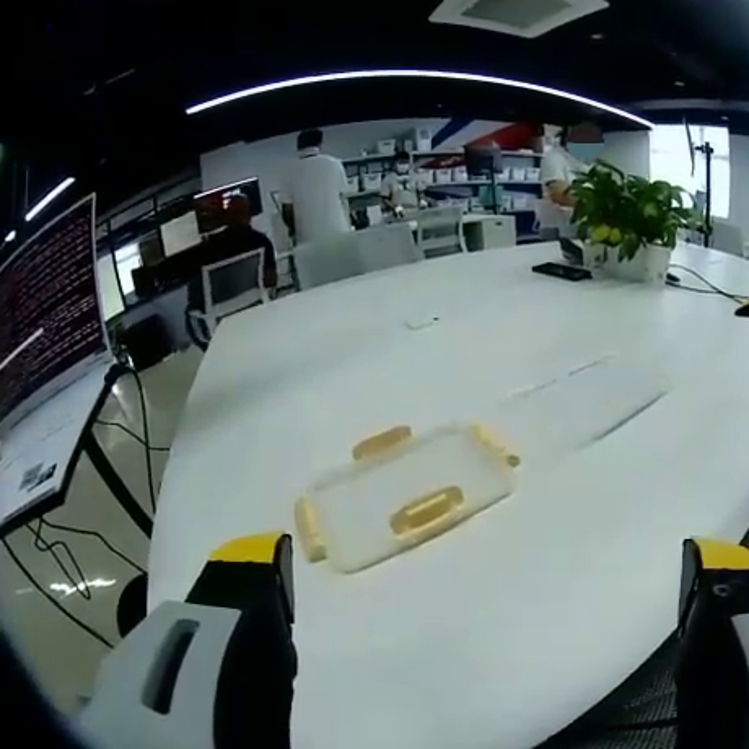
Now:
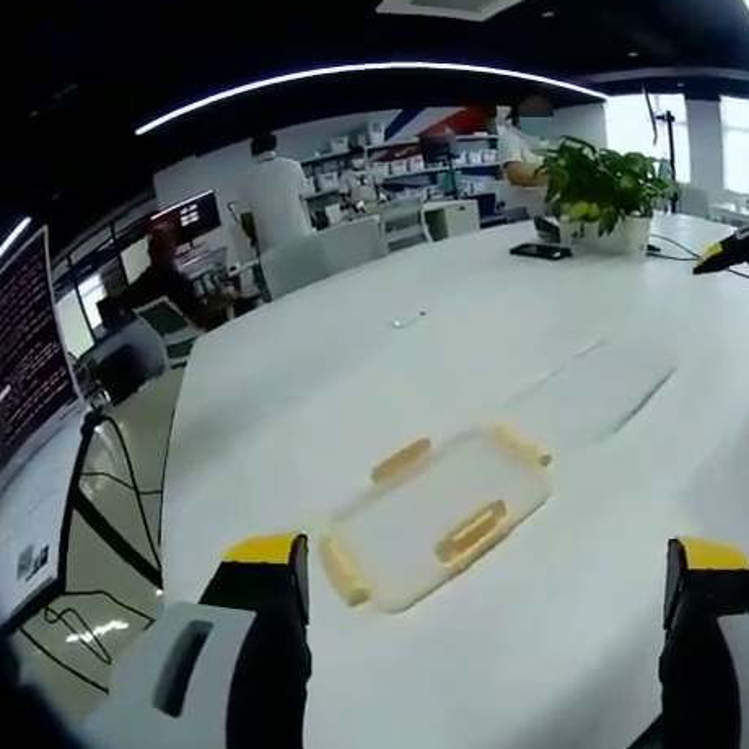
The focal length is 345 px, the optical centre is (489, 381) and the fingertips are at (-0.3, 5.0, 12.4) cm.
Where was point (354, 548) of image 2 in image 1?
[324, 513]
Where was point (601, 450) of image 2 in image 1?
[575, 459]
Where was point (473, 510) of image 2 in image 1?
[429, 491]
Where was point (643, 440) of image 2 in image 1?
[617, 455]
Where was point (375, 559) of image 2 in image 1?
[341, 526]
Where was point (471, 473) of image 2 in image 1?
[443, 463]
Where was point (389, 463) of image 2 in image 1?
[369, 443]
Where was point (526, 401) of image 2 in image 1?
[510, 406]
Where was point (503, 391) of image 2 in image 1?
[492, 395]
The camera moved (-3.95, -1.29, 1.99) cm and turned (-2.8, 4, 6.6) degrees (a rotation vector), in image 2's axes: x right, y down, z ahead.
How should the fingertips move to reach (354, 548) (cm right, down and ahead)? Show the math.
In image 1: (324, 513)
Lens distortion: too large to triangulate
Estimated depth ~ 23.3 cm
Right of the camera ~ -10.6 cm
Down from the camera ~ 13.1 cm
Offset = (right, down, depth) - fingertips = (-10.6, 13.1, 23.3) - (-0.3, 5.0, 12.4) = (-10.3, 8.1, 10.9) cm
Between the fingers? no
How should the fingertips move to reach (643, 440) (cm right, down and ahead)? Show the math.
In image 1: (617, 455)
Lens distortion: too large to triangulate
Estimated depth ~ 29.9 cm
Right of the camera ~ 14.6 cm
Down from the camera ~ 5.6 cm
Offset = (right, down, depth) - fingertips = (14.6, 5.6, 29.9) - (-0.3, 5.0, 12.4) = (14.9, 0.6, 17.5) cm
Between the fingers? no
